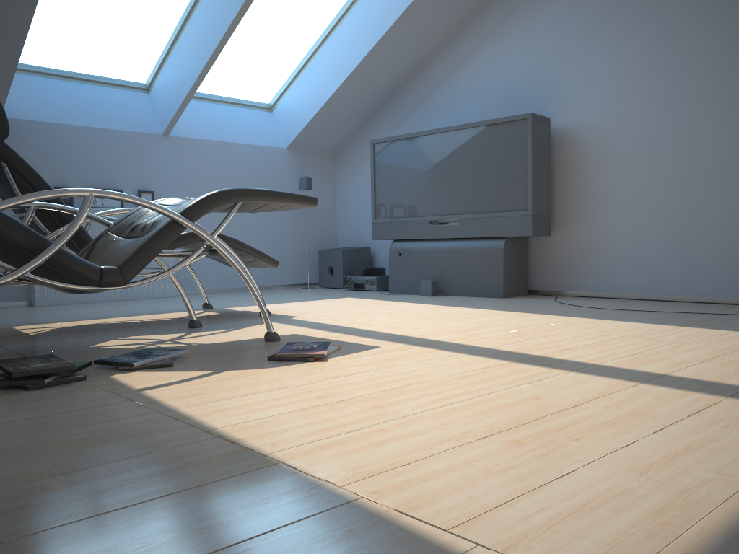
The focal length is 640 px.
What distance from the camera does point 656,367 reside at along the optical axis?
2.20m

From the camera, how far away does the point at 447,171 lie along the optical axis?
18.1 feet

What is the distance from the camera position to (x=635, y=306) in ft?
14.0

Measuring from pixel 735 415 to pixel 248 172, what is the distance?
18.4 feet

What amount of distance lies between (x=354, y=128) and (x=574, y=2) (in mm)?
2653

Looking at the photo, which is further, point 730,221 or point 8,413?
point 730,221

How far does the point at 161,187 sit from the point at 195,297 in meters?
1.08

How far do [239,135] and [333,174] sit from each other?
1.24m

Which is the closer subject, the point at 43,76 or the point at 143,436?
the point at 143,436

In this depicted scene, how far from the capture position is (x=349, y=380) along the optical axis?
6.80ft

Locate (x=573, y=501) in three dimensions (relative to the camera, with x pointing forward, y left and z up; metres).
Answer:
(1.07, -0.34, -0.38)

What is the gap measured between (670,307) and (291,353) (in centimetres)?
285

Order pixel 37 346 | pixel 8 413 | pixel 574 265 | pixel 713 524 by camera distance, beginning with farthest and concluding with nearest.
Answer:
1. pixel 574 265
2. pixel 37 346
3. pixel 8 413
4. pixel 713 524

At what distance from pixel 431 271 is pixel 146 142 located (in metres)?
2.84

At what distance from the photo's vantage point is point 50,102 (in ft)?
17.7

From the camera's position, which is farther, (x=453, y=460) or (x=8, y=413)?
(x=8, y=413)

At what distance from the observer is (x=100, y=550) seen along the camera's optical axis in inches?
36.3

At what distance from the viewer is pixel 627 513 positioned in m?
1.02

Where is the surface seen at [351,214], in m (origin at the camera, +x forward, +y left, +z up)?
(7.17, 0.21, 0.70)

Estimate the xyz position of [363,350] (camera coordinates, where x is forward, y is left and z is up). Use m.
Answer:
(2.66, 0.03, -0.31)

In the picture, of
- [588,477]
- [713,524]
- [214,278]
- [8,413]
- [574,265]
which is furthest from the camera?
[214,278]

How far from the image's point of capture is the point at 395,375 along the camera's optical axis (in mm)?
2139

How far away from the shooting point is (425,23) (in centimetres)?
574
